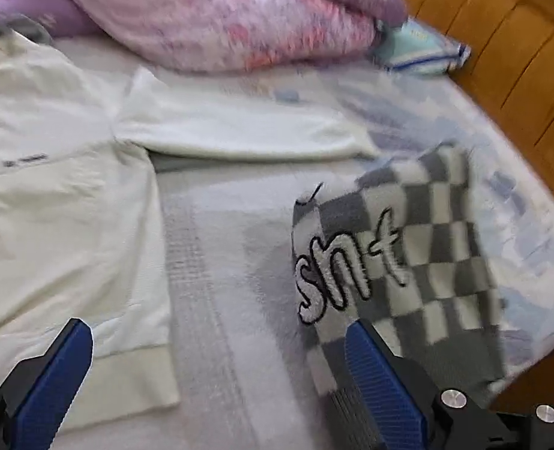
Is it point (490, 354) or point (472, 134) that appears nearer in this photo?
point (490, 354)

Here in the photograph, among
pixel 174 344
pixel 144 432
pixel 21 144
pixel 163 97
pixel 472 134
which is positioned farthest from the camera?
pixel 472 134

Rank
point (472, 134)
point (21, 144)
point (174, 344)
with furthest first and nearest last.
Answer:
point (472, 134), point (21, 144), point (174, 344)

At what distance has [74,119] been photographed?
472 millimetres

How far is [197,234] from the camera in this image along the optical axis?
0.44m

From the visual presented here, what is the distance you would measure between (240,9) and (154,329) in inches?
26.31

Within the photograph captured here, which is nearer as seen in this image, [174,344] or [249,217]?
[174,344]

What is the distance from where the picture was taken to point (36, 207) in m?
0.37

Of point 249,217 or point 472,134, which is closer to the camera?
point 249,217

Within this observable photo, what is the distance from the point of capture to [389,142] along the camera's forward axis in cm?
73.1

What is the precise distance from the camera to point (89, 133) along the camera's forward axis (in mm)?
464

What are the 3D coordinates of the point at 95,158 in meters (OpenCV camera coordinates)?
(-0.235, -0.090, 0.440)

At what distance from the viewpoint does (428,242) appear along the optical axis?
0.41m

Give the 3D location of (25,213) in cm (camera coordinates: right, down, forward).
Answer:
(-28.8, -1.4, 35.7)

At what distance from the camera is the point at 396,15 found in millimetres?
891

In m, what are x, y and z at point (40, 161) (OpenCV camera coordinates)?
(-0.304, -0.085, 0.407)

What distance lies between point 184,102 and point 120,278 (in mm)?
352

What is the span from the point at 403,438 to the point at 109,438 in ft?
0.96

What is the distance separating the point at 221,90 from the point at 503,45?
3.189ft

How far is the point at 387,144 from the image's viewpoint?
0.72 m

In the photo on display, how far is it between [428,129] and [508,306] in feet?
1.55

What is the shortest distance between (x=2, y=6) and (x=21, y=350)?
739mm

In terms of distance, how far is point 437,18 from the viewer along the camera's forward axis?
3.764 ft
